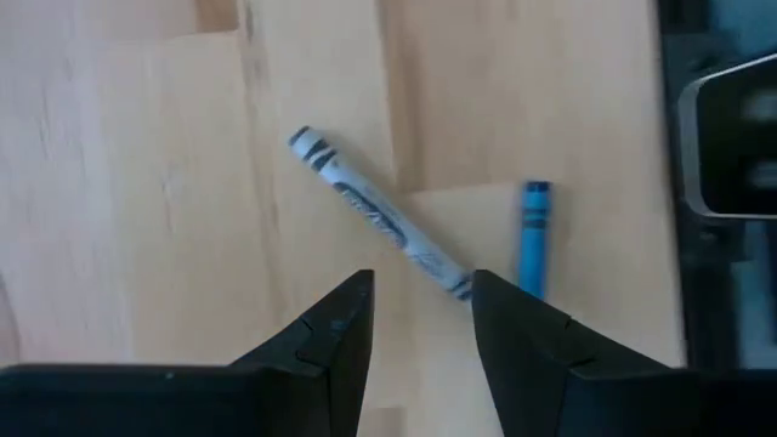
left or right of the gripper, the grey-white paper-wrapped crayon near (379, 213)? left
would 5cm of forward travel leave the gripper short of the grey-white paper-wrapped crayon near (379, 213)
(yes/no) no
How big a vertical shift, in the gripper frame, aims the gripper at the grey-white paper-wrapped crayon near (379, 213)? up by 1.5cm
